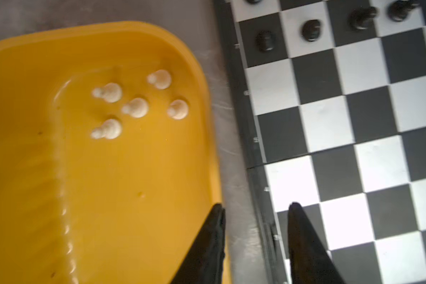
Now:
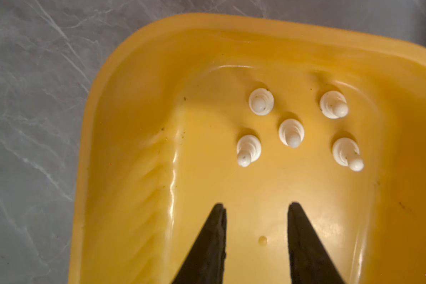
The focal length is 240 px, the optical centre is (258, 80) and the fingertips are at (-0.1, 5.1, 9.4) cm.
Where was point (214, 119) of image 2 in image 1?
[83, 116]
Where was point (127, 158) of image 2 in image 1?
out of view
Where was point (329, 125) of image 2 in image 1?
[165, 94]
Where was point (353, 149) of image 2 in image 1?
[180, 105]
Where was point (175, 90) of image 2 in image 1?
[46, 103]
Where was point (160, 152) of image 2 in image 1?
[42, 153]
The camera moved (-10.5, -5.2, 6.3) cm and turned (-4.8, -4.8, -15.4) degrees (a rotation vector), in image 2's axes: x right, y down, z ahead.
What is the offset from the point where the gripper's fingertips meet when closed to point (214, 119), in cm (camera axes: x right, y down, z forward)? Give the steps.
In image 1: (83, 116)
Lens distortion: small
With the camera's turn undone = (83, 116) rotated by (4.8, 4.8, 15.4) degrees = (112, 52)
Shift in x = 112 - 214 = -102 px
Pixels from centre = 112 - 258 = -146 px
Depth = (focal length · move right - pixels from centre · move ahead) / shift = (240 · (-10.5) - (-146) · 6.3) / (-102) = (-2520 - (-919.8)) / (-102) = -1600.2 / (-102) = 15.7 cm
Right of the camera ≈ -2.9 cm
Down from the camera ≈ 2.3 cm
Offset = (right, down, depth) - fingertips = (-2.9, 2.3, 15.7) - (-0.1, 5.1, 9.4) = (-2.8, -2.8, 6.3) cm
Between the fingers? no
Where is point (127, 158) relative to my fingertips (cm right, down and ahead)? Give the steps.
In image 1: out of view, so can't triangulate
Depth ≈ 12.0 cm
Right of the camera ≈ -6.5 cm
Down from the camera ≈ 3.6 cm
Offset = (right, down, depth) - fingertips = (-6.5, 3.6, 12.0) - (-0.1, 5.1, 9.4) = (-6.4, -1.5, 2.6) cm
Between the fingers? no
